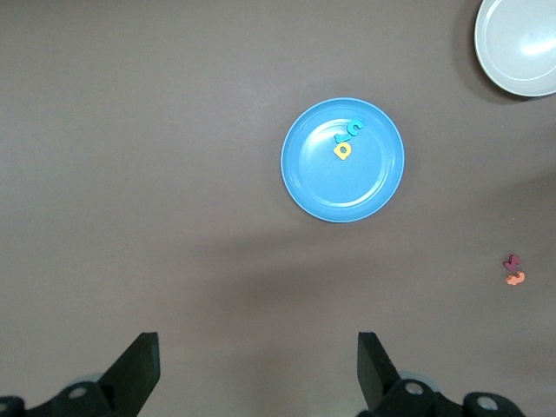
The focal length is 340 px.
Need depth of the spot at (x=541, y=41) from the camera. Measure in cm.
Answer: Approx. 52.6 centimeters
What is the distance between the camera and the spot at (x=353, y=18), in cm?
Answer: Approx. 52.3 centimeters
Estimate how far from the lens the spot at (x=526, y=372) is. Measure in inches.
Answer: Approx. 24.2 inches
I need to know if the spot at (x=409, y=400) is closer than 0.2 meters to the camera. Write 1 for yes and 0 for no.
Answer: 1
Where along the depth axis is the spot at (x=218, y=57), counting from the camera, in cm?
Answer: Approx. 53.2 centimeters
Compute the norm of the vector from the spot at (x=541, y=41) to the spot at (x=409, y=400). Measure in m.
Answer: Approx. 0.653 meters
